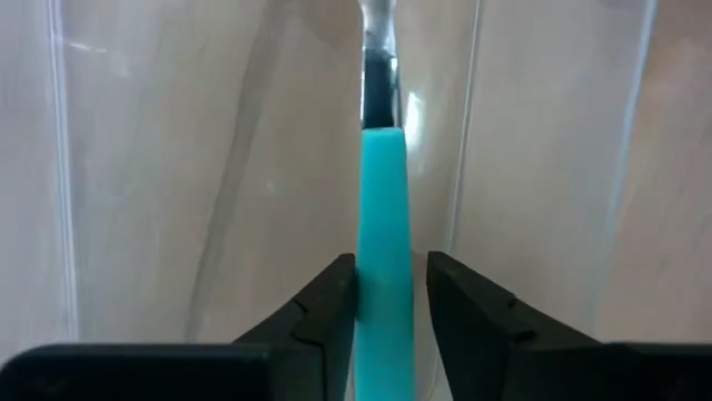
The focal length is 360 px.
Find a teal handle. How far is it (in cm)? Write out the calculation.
Pixel: (384, 344)
Opposite edges: (356, 264), (411, 264)
Size in pixels = 411 − 356 = 55 px
True size ≈ 1.5 cm
Distance = focal length × true size / size in pixels = 360 × 1.5 / 55 = 9.8 cm
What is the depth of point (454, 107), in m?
0.115
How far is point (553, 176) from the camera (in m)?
0.123
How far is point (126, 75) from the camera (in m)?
0.102
